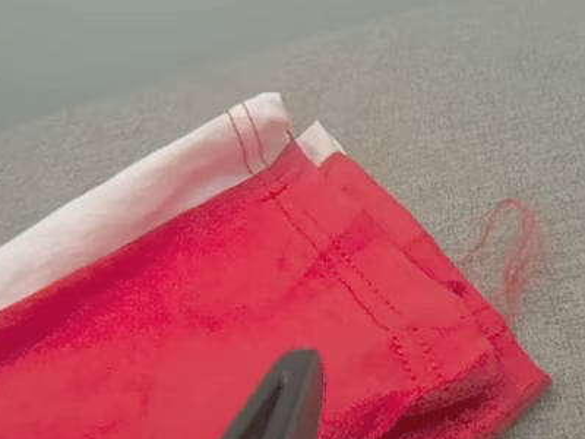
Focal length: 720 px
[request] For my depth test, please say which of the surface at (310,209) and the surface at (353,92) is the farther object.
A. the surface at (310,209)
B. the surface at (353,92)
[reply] B
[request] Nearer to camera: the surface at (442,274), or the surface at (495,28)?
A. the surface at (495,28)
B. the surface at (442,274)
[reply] B
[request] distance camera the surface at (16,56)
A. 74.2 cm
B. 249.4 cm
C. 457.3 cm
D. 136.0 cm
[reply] A
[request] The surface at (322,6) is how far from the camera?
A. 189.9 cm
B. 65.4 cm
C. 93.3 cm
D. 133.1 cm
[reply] B
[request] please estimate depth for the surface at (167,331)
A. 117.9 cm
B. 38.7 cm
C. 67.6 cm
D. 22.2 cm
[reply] D
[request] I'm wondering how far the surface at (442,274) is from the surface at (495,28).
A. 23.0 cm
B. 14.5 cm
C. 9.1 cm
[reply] B
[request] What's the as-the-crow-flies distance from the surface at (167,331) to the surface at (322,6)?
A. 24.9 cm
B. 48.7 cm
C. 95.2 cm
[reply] B
